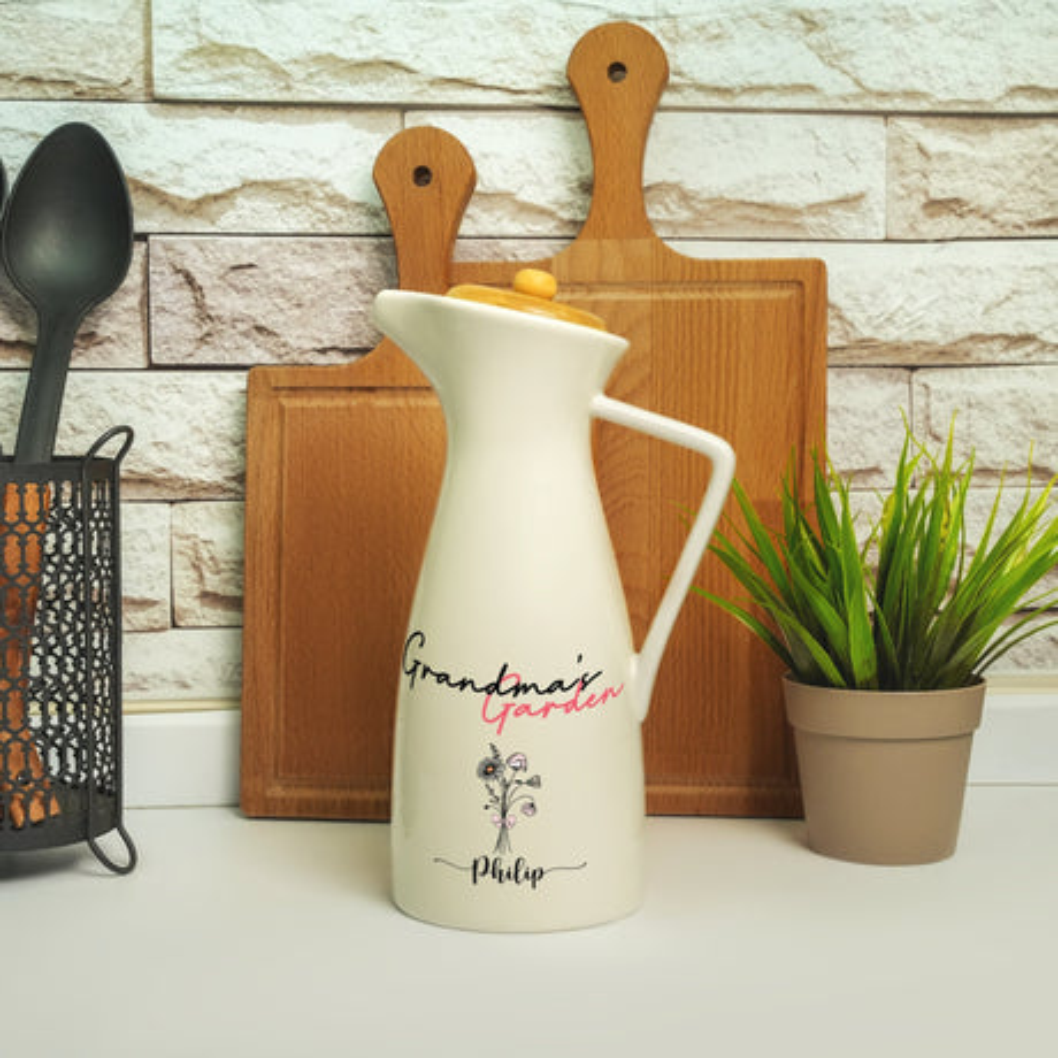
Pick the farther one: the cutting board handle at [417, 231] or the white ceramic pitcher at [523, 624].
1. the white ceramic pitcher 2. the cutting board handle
2
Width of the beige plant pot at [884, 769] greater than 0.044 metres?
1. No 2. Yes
2
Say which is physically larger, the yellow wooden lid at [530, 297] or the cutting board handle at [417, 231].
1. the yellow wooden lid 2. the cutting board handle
2
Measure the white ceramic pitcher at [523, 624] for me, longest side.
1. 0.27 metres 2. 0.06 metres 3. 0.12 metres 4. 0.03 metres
1
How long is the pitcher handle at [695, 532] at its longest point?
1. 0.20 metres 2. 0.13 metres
2
